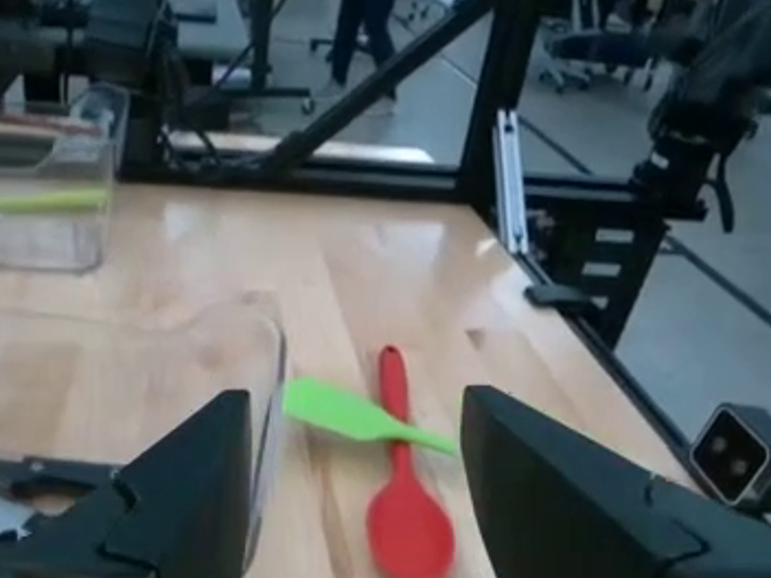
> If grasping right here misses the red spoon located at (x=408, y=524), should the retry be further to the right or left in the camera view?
Right
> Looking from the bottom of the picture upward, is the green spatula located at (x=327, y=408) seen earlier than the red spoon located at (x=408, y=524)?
No
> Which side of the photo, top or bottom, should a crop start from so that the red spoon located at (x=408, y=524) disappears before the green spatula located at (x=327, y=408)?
Bottom
